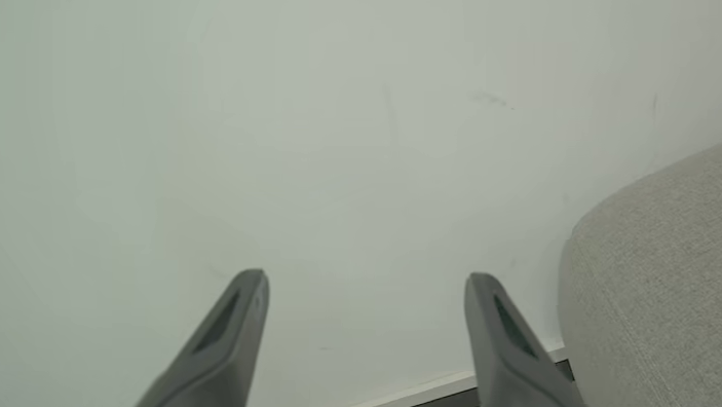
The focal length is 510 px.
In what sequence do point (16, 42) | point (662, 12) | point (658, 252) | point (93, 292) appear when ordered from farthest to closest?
point (93, 292) → point (16, 42) → point (662, 12) → point (658, 252)

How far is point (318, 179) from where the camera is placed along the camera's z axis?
2.105ft

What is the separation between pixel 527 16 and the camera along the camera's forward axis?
54.5 centimetres

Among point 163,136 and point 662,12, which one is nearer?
point 662,12

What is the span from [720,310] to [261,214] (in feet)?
1.701

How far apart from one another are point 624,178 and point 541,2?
226 millimetres

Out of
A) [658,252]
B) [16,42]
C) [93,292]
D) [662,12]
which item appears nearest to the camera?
[658,252]

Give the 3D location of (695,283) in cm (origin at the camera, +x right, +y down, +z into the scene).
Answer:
(21.4, 5.0, 31.1)

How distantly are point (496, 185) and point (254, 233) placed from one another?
0.322 meters

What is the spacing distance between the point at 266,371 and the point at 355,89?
452 millimetres

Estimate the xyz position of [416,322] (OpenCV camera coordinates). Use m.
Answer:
(0.078, 0.170, 0.707)

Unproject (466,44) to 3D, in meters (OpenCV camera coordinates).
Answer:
(0.114, -0.171, 0.562)

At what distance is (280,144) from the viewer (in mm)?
629

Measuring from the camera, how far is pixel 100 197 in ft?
2.251

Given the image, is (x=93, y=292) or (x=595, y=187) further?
(x=93, y=292)

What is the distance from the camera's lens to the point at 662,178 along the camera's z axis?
1.413ft

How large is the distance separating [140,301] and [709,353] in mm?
712

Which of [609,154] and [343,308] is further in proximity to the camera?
[343,308]

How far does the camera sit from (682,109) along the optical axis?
22.03 inches

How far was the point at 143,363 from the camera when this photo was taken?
790 mm

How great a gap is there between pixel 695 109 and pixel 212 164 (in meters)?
0.571

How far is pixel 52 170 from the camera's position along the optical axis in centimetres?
67.9

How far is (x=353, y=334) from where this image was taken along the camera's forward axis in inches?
28.64
